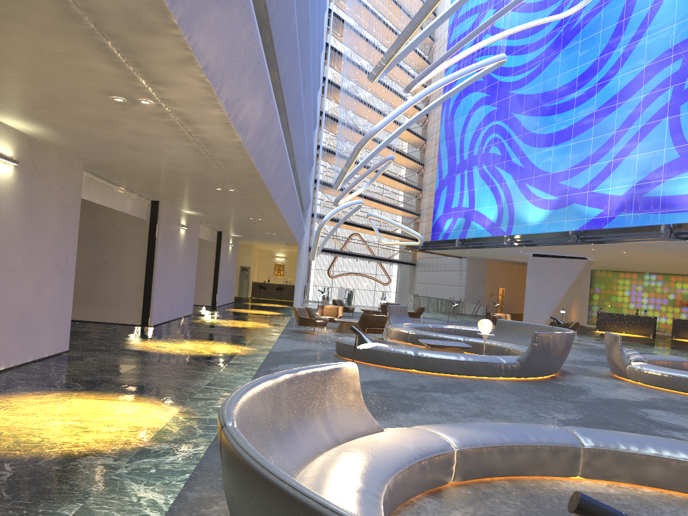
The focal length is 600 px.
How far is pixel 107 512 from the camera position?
4.05 meters

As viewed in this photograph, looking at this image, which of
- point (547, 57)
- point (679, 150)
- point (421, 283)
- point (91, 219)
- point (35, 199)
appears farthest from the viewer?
point (421, 283)

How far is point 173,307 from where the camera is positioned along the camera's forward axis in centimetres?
1854

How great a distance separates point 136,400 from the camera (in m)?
7.44

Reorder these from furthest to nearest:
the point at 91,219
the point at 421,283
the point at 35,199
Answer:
the point at 421,283
the point at 91,219
the point at 35,199

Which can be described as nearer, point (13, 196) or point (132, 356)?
point (13, 196)

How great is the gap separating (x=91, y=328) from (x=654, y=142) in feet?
74.5

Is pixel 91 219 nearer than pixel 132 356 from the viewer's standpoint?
No

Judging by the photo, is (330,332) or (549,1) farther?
(549,1)

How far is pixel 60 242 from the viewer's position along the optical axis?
1012cm

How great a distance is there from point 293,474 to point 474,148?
1439 inches

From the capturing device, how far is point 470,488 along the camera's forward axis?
16.9ft

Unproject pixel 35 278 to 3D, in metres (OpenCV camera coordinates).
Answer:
(-4.83, 0.00, 9.34)

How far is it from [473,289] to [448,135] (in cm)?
1270

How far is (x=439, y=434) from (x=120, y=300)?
13.0 meters

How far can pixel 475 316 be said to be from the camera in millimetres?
39044

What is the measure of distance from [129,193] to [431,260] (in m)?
44.3

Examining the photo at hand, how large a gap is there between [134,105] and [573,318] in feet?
130

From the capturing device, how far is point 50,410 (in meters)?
6.62

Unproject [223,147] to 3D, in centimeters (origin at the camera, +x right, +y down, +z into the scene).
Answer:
(-173, -188, 853)

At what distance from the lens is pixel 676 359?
15.2m

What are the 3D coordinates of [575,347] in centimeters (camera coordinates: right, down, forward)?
(809, 242, 2082)

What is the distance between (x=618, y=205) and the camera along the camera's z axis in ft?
86.4
